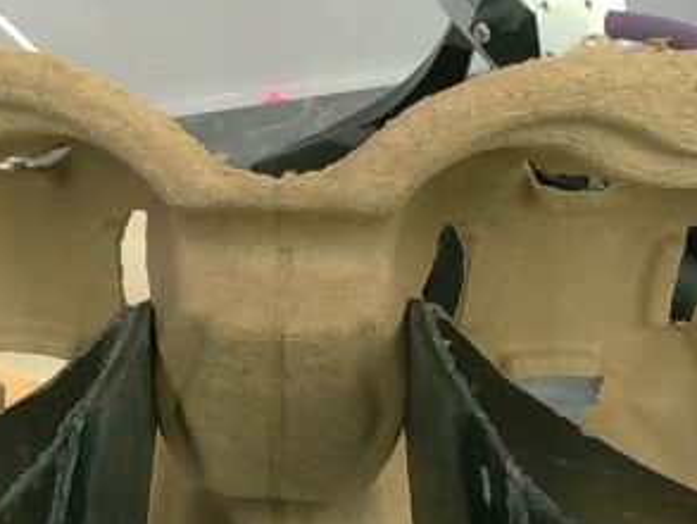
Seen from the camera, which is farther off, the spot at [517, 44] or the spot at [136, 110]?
The spot at [517, 44]
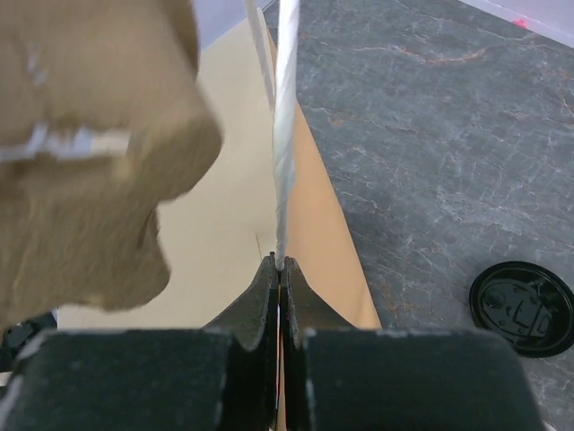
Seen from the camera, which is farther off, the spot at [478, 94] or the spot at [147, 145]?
The spot at [478, 94]
